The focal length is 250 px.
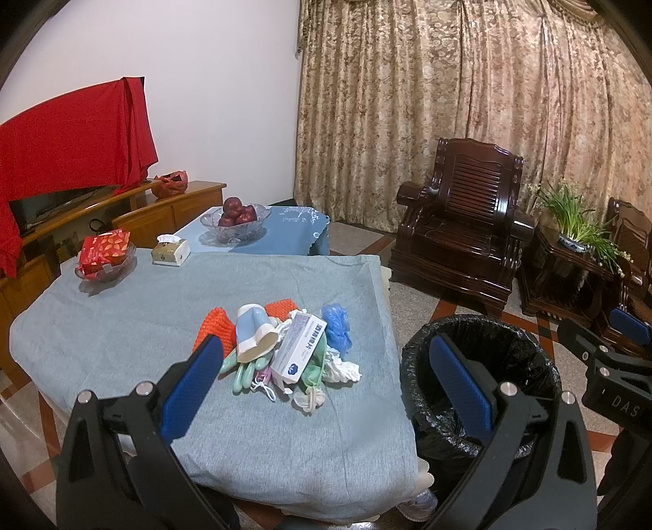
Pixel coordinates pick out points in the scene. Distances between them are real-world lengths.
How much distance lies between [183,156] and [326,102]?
5.002 ft

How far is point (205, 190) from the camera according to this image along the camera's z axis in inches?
57.73

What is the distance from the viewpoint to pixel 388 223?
240.0 cm

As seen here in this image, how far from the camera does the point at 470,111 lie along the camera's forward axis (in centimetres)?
148.1

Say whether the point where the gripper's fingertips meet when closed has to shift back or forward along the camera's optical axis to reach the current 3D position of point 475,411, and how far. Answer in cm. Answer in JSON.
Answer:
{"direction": "back", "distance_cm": 6.5}

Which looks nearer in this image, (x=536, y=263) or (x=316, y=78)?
(x=536, y=263)

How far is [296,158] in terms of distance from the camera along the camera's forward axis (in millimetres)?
2672

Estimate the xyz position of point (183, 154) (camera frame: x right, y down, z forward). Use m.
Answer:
(-1.125, -0.887, 1.575)

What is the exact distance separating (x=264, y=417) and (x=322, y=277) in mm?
400

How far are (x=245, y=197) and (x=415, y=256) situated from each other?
1688 mm

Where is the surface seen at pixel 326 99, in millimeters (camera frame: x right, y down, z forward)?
(-12, -1749, 2177)

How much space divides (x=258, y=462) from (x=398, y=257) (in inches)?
56.29

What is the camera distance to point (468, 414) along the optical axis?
6.9cm

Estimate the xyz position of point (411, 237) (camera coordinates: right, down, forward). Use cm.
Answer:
(50.1, -18.6, 143.8)

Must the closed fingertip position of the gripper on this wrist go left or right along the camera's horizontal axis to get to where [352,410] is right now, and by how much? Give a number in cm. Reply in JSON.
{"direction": "right", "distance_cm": 3.8}

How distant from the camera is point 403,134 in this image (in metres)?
1.969

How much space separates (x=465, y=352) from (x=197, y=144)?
2.146 metres

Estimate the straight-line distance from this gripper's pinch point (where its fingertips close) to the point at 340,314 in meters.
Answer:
0.281

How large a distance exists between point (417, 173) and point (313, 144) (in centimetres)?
116.3

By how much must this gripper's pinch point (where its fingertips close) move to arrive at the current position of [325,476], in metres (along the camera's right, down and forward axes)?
(-0.002, 0.229, 0.106)

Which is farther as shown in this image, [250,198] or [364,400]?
[250,198]

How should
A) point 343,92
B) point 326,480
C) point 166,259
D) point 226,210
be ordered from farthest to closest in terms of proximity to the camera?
point 343,92 → point 226,210 → point 166,259 → point 326,480

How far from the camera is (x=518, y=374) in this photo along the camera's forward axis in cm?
39.2

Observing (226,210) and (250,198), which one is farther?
(250,198)

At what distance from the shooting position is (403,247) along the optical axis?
1.490m

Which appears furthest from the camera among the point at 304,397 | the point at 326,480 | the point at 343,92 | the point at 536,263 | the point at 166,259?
the point at 343,92

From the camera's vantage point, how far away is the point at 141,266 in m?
0.691
